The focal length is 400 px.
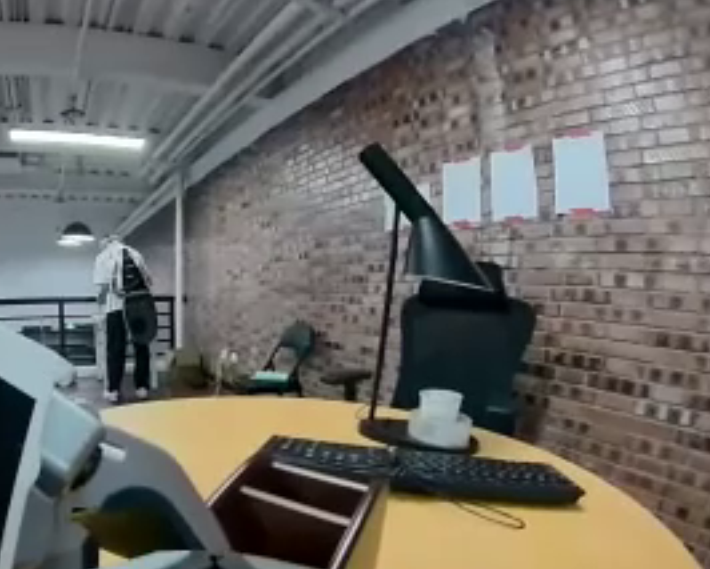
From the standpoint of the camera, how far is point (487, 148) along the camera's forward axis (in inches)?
74.28

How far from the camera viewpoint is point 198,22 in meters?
2.59

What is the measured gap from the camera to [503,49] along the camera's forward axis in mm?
1808

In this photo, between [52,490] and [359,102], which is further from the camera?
[359,102]

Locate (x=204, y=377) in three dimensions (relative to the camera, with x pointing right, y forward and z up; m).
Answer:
(-1.603, 4.068, -1.004)

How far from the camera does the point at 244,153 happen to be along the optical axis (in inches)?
142.80

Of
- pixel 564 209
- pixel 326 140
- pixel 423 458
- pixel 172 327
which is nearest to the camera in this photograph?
pixel 423 458

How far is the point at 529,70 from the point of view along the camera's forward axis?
5.649 feet

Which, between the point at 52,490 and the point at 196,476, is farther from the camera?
the point at 196,476

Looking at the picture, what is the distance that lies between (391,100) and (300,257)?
3.998ft

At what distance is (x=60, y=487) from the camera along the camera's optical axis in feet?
0.28

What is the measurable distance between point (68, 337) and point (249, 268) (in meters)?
2.41

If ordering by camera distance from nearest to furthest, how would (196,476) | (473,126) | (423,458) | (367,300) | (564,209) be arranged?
1. (196,476)
2. (423,458)
3. (564,209)
4. (473,126)
5. (367,300)

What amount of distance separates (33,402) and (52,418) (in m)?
0.01

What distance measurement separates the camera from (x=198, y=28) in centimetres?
264.6

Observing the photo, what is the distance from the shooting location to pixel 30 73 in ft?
6.89

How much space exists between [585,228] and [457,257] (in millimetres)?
1135

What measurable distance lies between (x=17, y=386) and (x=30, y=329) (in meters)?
4.93

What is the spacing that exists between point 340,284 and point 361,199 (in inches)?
21.19

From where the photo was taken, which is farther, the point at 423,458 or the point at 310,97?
the point at 310,97

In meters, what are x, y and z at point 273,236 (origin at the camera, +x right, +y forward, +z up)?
(-0.636, 3.231, 0.396)

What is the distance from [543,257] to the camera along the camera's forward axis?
5.535 feet

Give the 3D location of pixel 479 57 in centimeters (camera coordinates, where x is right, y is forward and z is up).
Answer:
(62.3, 190.2, 106.0)
